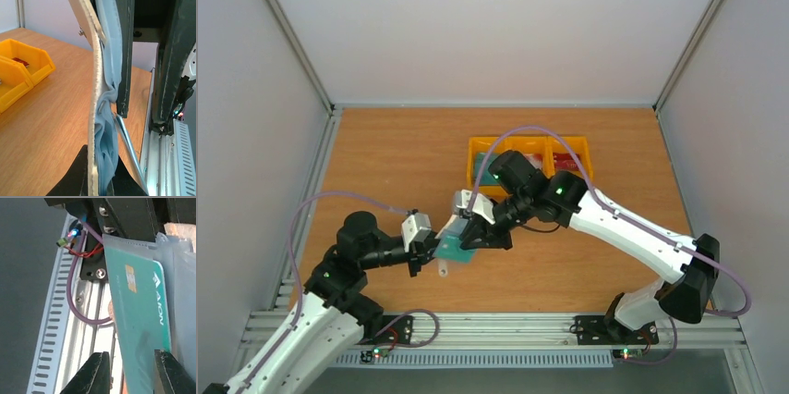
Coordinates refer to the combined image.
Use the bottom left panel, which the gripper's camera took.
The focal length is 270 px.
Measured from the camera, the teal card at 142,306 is 4.2 inches away.
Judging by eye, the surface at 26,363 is 16.1 inches from the camera.
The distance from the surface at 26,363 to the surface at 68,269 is 5.9 inches.
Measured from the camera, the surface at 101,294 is 15.9 inches away.
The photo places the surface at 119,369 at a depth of 14.2 inches.
